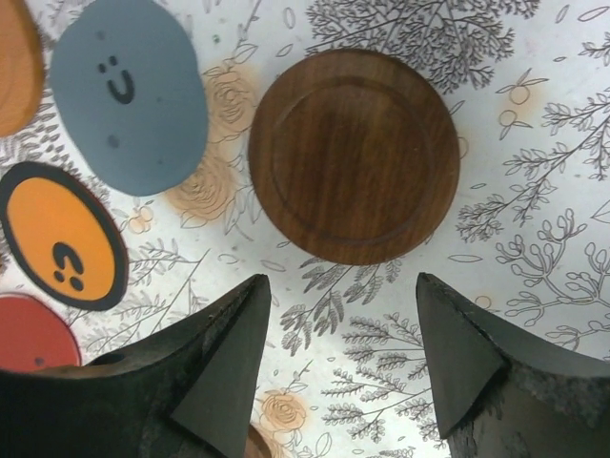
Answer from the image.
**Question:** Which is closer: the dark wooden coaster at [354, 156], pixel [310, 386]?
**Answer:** dark wooden coaster at [354, 156]

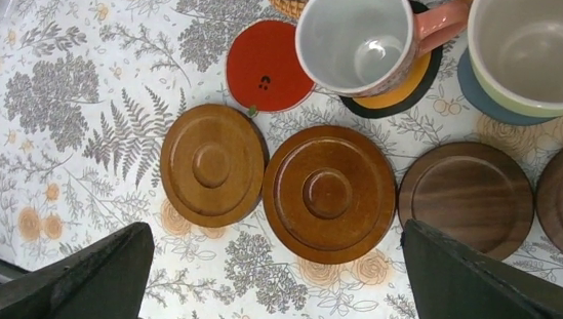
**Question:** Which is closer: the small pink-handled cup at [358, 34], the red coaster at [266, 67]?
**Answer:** small pink-handled cup

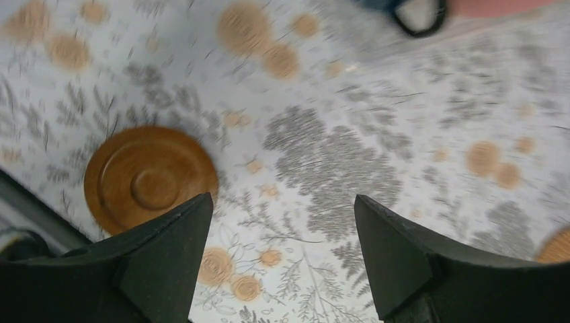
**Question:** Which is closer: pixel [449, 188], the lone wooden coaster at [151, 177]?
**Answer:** lone wooden coaster at [151, 177]

